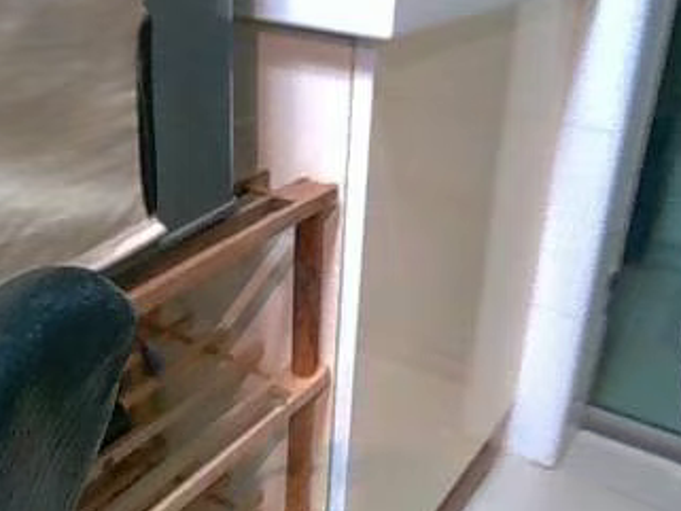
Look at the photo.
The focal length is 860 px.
(1) I'd like to know which is nearer the camera: the point at (75, 208) or the point at (268, 378).
Solution: The point at (75, 208).
(2) Need depth of the point at (319, 49) from the camera. Use mm. No need to be exact.
Solution: 665 mm.
(3) Depth check: which is nearer the camera, the point at (361, 416) or the point at (533, 183)?
Solution: The point at (361, 416).
(4) So how far is the point at (361, 416) from the point at (259, 503), in mm? No need to be exact.
Solution: 128 mm.
